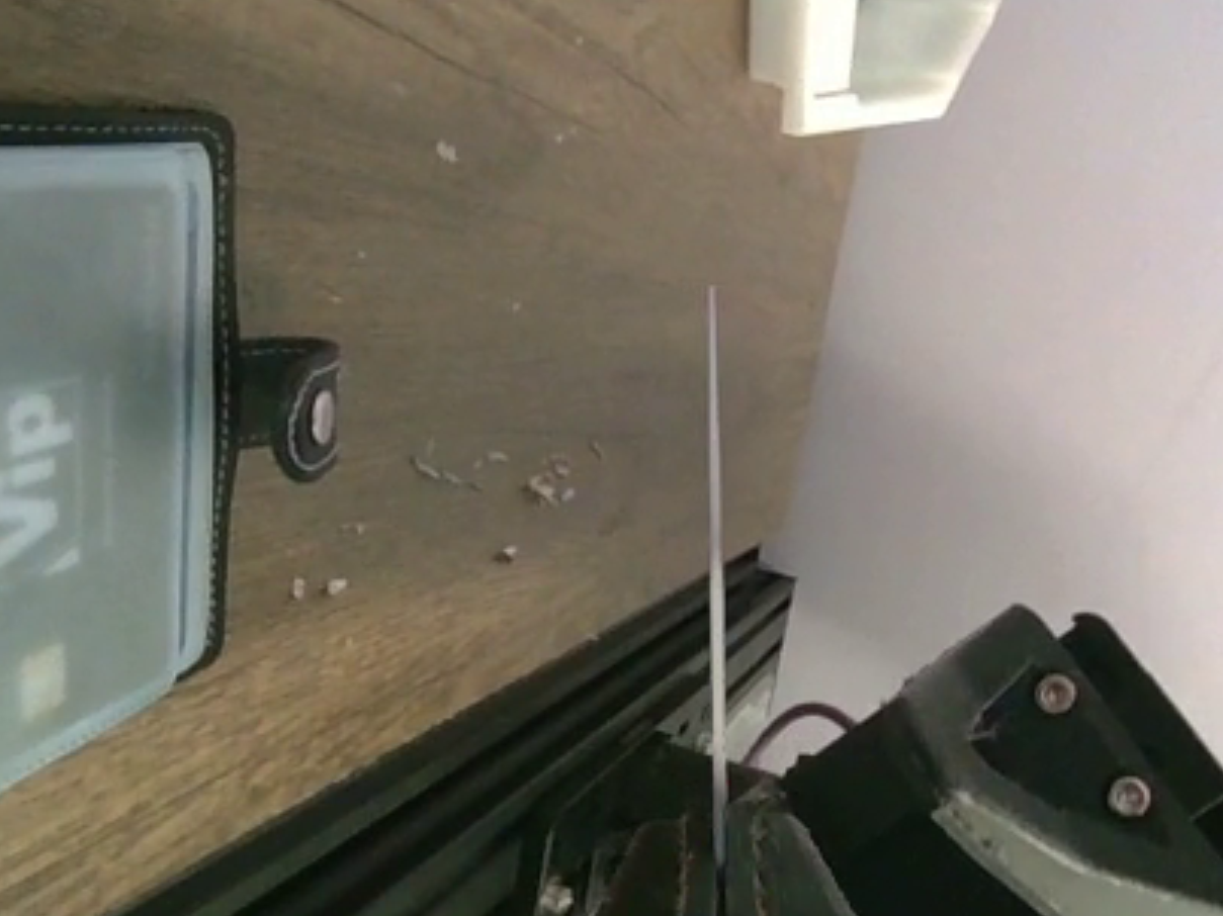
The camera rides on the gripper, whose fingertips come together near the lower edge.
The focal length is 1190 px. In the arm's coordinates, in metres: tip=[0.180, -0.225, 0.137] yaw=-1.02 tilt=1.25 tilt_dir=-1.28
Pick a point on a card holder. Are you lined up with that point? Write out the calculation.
Card holder: at (4, 392)
Where the gripper would land if lowered vertically: left of the image
Offset right in the image ≈ 0.043 m
Offset up in the image ≈ -0.008 m
Image right, in the arm's axes = (cos(yaw), sin(yaw)) = (cos(-1.02), sin(-1.02)) = (0.523, -0.852)
Image up, in the arm's axes = (-sin(yaw), cos(yaw)) = (0.852, 0.523)
Move = offset right × image right + offset up × image up = 0.043 × (0.523, -0.852) + (-0.008) × (0.852, 0.523) = (0.016, -0.041) m
Goal = tip + move = (0.180, -0.225) + (0.016, -0.041) = (0.196, -0.266) m
Distance to move = √(0.016² + (-0.041)²) = 0.044 m
Lined up (within 0.02 m)? 0.044 ≥ 0.02, so no
